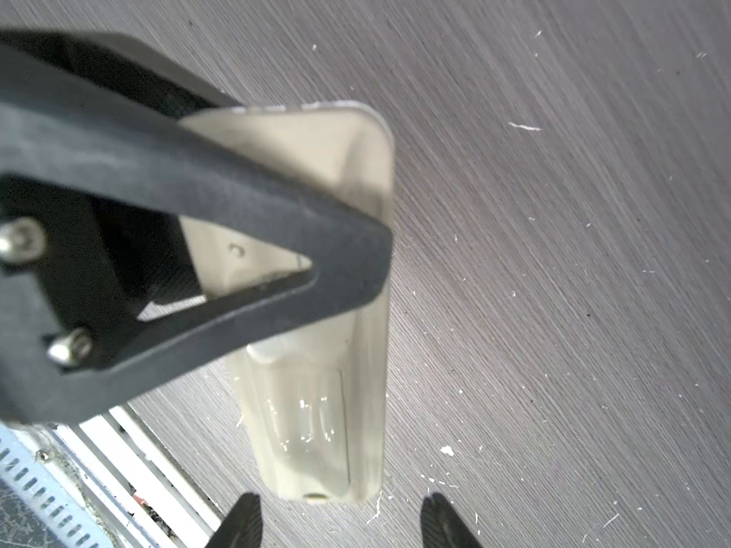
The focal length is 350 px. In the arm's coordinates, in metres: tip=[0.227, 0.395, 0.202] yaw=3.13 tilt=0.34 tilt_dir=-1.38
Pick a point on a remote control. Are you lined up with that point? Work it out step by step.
Remote control: at (330, 418)
Where the gripper would land: (343, 472)
Gap right in the picture: about -0.003 m
Gap up in the picture: about 0.021 m
Picture right, in the arm's axes = (cos(yaw), sin(yaw)) = (cos(3.13), sin(3.13)) = (-1.000, 0.012)
Picture up, in the arm's axes = (-sin(yaw), cos(yaw)) = (-0.012, -1.000)
Move = gap right * picture right + gap up * picture up = -0.003 * (-1.000, 0.012) + 0.021 * (-0.012, -1.000) = (0.003, -0.021) m
Target = tip + move = (0.227, 0.395) + (0.003, -0.021) = (0.230, 0.374) m
Distance to move = sqrt(0.003^2 + (-0.021)^2) = 0.021 m
Lined up (within 0.02 m)? 0.021 >= 0.02, so no
